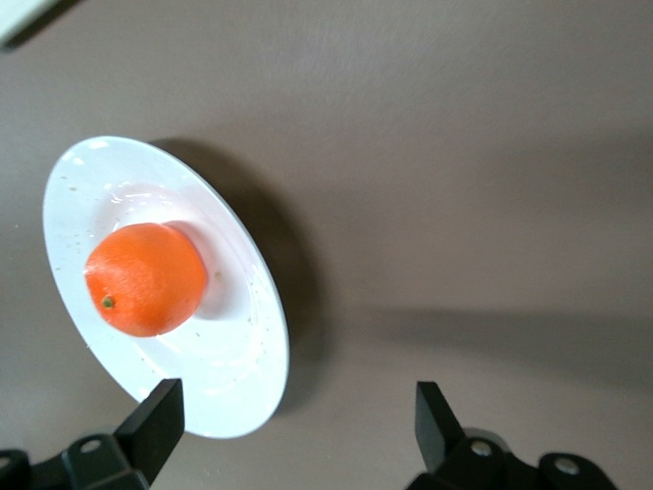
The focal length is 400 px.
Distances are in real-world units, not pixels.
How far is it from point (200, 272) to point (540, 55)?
0.224 metres

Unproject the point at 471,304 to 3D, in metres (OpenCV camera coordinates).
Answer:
(0.074, 0.030, 0.204)

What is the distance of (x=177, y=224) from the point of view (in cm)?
27.4

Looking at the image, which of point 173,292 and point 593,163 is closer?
point 593,163

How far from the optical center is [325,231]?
0.228 meters

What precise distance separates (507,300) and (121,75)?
271mm

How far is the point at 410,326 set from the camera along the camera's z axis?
0.225m

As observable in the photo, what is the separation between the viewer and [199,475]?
1.295 ft

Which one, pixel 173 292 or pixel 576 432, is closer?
pixel 576 432

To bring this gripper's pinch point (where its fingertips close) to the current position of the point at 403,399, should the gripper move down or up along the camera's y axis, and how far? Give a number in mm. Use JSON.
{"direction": "down", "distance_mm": 35}

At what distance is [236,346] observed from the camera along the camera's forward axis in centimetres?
28.8

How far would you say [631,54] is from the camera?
0.143 meters

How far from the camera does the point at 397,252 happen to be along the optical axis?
21.2 centimetres

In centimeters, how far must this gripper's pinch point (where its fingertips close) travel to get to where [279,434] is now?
17.8

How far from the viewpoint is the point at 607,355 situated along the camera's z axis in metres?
0.182

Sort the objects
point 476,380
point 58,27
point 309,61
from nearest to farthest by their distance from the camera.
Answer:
point 309,61
point 476,380
point 58,27

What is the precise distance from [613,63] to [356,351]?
191mm

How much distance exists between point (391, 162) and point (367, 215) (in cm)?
3.2

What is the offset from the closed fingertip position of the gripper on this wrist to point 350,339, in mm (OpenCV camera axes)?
(24, -2, 84)

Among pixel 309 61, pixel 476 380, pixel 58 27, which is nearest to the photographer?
pixel 309 61

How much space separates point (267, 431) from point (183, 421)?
184 mm

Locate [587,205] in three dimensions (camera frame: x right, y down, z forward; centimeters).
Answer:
(10.9, -1.7, 16.5)

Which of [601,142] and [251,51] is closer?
[601,142]

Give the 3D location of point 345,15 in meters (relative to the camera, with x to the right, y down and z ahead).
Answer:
(0.008, -0.107, 0.182)

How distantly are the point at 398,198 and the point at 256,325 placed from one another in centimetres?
13.0

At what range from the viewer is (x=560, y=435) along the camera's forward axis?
0.206 meters

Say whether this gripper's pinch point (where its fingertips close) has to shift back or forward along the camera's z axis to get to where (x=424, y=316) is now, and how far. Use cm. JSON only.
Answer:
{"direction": "forward", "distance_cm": 5.5}
